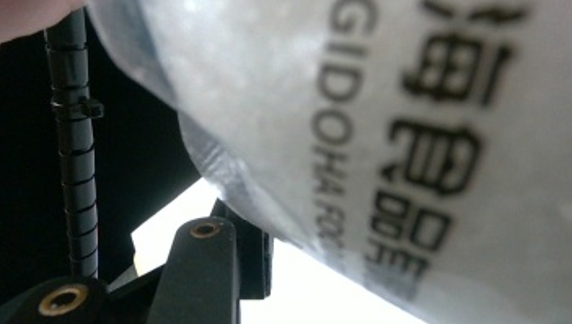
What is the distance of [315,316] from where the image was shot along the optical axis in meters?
0.248

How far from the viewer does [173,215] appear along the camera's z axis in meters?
0.401

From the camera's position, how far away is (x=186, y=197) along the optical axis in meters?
0.414

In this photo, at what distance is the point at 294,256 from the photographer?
0.958ft
